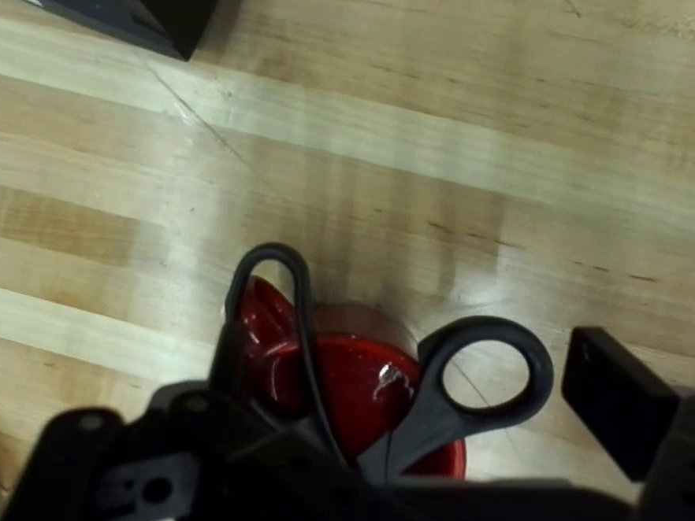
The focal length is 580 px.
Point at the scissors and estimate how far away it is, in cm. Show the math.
Pixel: (442, 422)
Endpoints: (422, 341), (465, 436)
Span in the image = √((465 − 422)² + (436 − 341)²) = 104 px
Actual span ≈ 3.4 cm
Distance = focal length × actual span / span in the image = 580 × 3.4 / 104 = 19.0 cm
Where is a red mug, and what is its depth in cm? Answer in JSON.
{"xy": [369, 371], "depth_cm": 19.6}
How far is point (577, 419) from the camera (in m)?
0.273
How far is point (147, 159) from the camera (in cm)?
27.6
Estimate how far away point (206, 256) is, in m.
0.281
